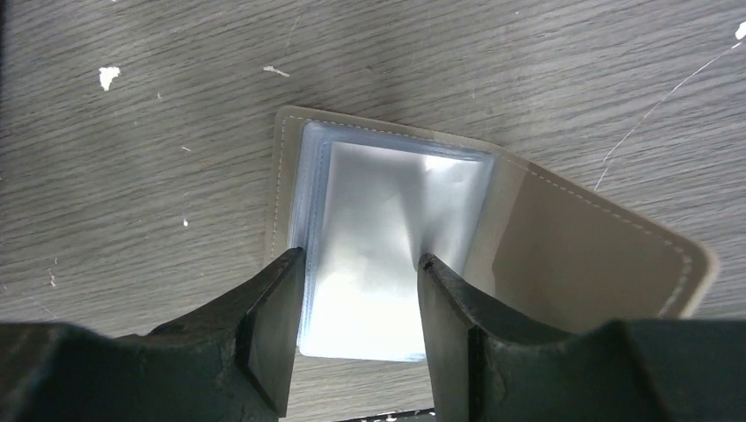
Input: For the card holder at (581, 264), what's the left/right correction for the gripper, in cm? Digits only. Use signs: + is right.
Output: 6.0
